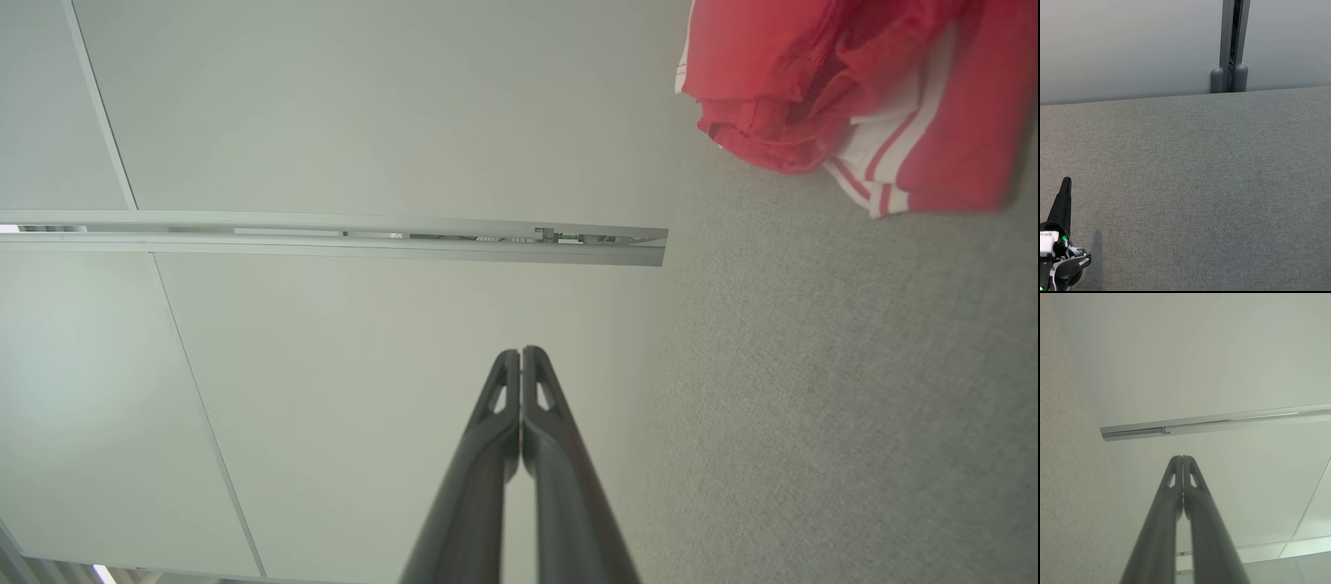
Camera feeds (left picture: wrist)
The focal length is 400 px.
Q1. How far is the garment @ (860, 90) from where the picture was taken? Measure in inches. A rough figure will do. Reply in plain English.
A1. The garment @ (860, 90) sits about 6 in away.

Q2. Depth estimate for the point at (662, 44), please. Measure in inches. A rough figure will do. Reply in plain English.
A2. 24 in, roughly.

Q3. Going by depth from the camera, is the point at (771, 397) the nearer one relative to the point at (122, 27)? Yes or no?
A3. yes

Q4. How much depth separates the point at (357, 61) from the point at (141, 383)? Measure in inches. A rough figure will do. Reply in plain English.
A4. About 10 in further away.

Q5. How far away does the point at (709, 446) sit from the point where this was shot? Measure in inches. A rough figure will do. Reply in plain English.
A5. Approximately 11 in.

